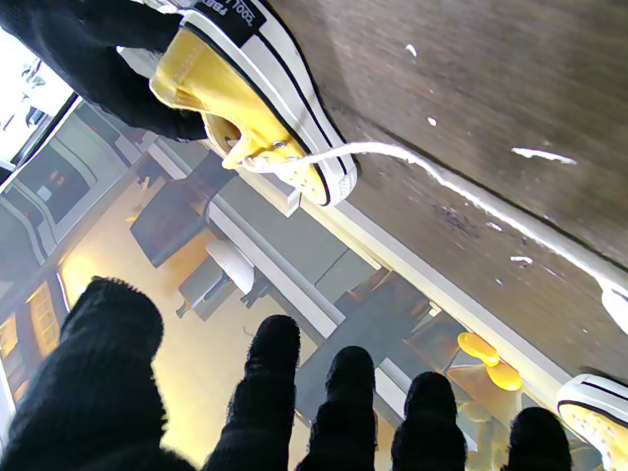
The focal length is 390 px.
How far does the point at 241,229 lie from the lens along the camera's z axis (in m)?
0.708

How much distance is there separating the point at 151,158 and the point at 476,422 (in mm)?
796

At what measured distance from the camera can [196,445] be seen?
596mm

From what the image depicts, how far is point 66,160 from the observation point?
1002 millimetres

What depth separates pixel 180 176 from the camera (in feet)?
2.696

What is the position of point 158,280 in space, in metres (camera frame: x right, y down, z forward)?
(-0.289, 0.086, 0.742)

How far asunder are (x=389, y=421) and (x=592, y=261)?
0.416 metres

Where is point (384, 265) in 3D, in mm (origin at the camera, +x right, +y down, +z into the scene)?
(104, 45, 570)

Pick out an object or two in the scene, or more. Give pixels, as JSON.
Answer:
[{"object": "lace", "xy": [535, 233]}]

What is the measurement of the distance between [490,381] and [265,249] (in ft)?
1.311

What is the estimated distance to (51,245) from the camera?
2.988 ft

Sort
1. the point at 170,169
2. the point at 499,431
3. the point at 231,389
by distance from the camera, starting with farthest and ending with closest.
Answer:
1. the point at 170,169
2. the point at 231,389
3. the point at 499,431

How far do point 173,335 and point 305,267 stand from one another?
0.878ft

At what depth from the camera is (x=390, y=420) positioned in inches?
19.27

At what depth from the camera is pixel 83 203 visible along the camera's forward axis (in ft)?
2.997

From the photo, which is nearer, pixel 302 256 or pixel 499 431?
pixel 499 431

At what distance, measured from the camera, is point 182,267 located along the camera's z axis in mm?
729

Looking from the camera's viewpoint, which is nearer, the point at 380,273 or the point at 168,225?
the point at 380,273
